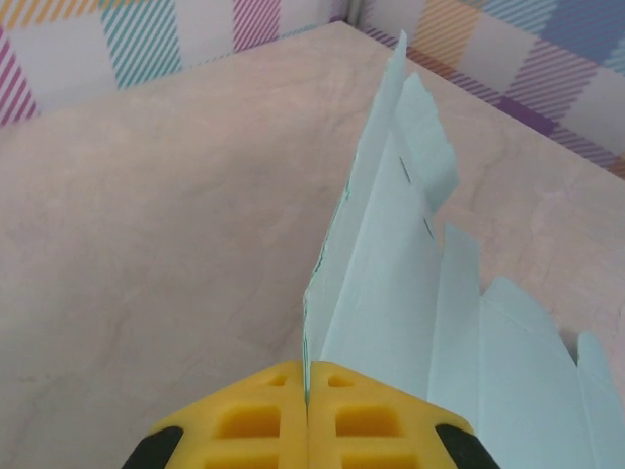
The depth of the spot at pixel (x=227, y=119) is 44.0 centimetres.
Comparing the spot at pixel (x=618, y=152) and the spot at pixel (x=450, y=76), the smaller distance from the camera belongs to the spot at pixel (x=618, y=152).
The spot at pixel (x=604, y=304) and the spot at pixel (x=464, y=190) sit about 16.2 centimetres from each other.
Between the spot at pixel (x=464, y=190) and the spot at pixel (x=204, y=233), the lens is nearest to the spot at pixel (x=204, y=233).
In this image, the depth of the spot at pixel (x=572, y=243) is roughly 40.1 centimetres.
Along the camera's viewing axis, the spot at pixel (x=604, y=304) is 35.6 centimetres out.
